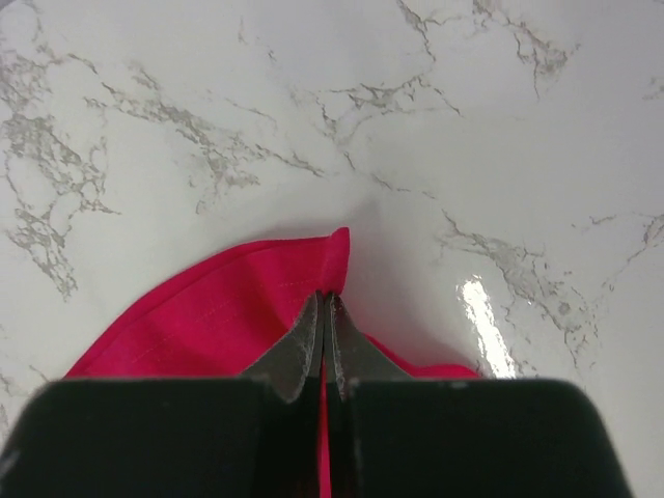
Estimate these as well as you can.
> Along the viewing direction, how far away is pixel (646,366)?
Approximately 15.3 centimetres.
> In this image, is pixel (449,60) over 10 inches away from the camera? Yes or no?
no
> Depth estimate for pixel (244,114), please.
Close to 17.3 centimetres.
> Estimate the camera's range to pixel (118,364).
19.8 centimetres from the camera.
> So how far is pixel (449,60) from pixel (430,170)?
roughly 4.2 centimetres
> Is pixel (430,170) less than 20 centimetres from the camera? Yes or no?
yes
